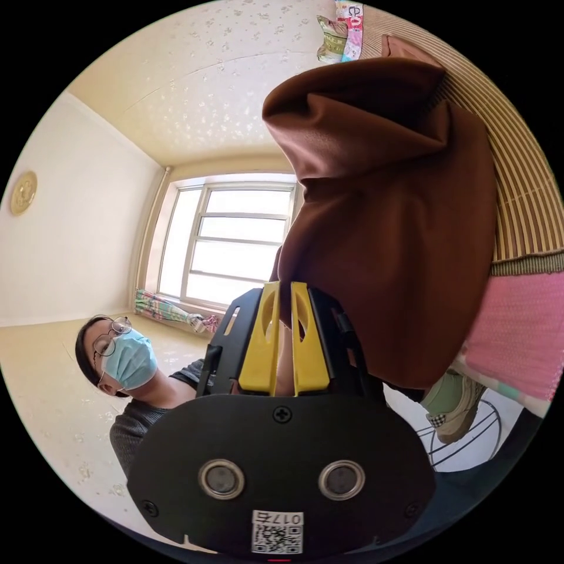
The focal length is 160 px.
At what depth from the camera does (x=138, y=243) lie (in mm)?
1872

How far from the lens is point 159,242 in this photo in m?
2.077

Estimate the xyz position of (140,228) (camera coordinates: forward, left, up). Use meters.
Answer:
(1.836, 2.121, 0.864)

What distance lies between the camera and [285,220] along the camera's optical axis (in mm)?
1969

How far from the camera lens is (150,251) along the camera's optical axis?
1.938 metres

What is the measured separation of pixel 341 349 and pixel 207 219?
247.8 cm

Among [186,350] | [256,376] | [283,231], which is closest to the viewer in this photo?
[256,376]

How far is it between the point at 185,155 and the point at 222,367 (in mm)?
2796

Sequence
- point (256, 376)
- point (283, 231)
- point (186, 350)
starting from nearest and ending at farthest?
point (256, 376) → point (186, 350) → point (283, 231)

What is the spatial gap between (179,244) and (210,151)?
1.393m

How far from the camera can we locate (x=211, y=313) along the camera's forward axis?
179.3 cm

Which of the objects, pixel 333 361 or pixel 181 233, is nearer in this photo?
pixel 333 361

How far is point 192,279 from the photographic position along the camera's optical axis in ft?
6.862

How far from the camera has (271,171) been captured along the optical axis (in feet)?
5.817

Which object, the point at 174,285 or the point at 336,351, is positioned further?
the point at 174,285

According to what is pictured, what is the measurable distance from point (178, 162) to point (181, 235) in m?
1.168

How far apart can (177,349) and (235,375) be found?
1.729 meters

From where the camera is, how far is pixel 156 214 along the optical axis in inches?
75.26

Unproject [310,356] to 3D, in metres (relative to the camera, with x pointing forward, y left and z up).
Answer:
(0.069, -0.013, -0.031)

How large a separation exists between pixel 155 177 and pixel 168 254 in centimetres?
128.7

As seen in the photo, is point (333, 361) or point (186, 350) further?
point (186, 350)

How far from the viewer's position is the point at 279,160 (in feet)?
5.756

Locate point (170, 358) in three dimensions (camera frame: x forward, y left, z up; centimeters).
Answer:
(117.2, 97.3, -63.7)
